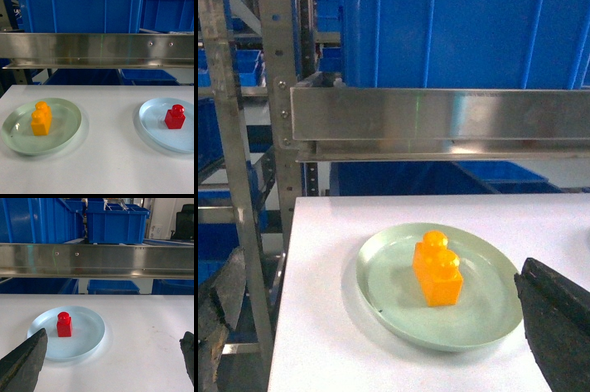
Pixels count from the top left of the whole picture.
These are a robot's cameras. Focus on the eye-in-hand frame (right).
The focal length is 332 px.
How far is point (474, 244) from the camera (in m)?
0.41
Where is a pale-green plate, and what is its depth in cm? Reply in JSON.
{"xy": [376, 285], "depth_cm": 35.6}
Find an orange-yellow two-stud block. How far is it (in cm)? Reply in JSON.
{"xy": [438, 267], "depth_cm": 32.7}
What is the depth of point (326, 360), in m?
0.29
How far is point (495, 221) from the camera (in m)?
0.47
